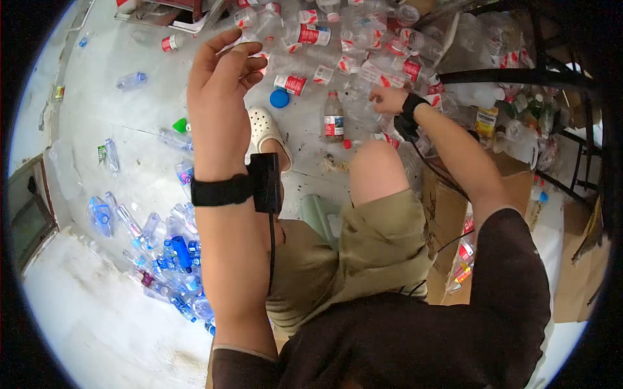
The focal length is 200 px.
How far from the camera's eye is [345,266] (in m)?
0.40

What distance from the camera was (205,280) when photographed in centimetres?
19.8

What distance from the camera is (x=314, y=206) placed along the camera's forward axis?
70.2 cm

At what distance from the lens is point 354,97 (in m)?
0.58

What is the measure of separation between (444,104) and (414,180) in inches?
13.74

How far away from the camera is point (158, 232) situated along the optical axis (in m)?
0.71

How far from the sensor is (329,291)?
0.36 m

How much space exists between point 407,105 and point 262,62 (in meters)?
0.29

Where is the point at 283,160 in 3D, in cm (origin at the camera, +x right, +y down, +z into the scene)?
(-9.3, -9.2, 62.0)

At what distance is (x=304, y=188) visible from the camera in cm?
73.4

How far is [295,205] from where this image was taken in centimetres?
76.4

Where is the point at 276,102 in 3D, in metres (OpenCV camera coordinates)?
(-0.118, -0.286, 0.602)

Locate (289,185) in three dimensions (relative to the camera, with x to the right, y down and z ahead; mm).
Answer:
(-85, -18, 728)

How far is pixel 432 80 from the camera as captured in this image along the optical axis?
48.8cm
